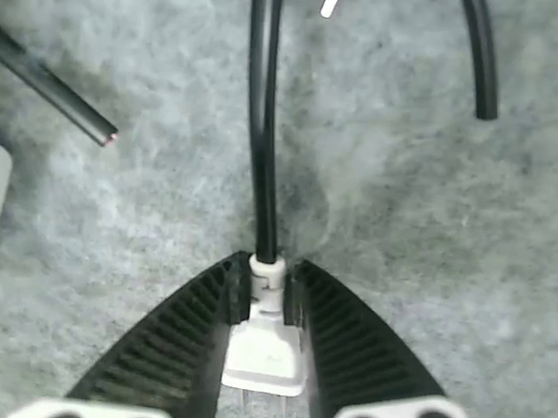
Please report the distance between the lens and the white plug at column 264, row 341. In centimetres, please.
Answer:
12.3 centimetres
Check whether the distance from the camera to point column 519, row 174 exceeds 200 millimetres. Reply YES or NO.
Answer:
NO
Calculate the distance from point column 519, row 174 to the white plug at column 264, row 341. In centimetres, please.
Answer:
7.7 centimetres
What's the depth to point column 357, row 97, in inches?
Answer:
3.7 inches
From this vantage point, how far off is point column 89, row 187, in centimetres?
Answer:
11.0 centimetres
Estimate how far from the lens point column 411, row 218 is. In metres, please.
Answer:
0.108 metres
